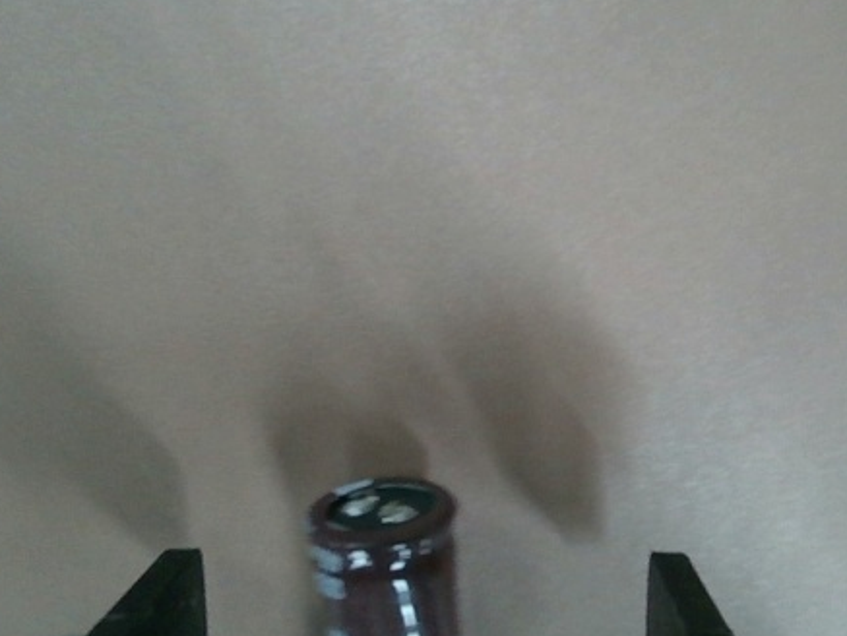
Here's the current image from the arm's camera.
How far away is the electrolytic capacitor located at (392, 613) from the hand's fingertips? 26 mm
